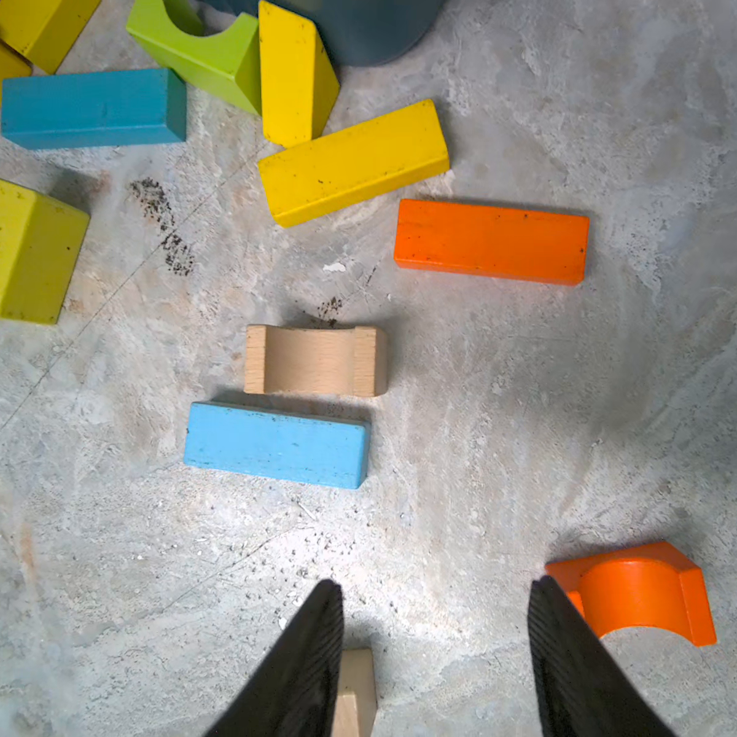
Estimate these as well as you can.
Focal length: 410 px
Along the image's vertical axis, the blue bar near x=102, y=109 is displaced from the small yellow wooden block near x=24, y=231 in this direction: up.
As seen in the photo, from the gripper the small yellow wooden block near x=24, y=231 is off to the left.
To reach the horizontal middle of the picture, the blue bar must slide right.
